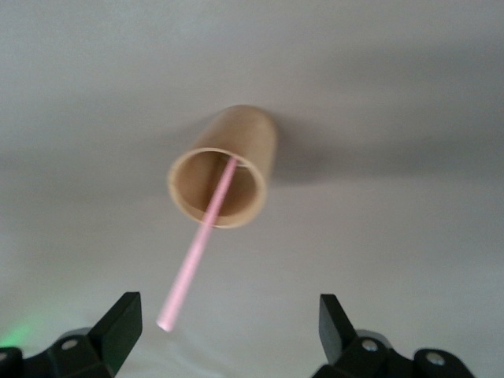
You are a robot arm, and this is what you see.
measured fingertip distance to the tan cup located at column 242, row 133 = 7in
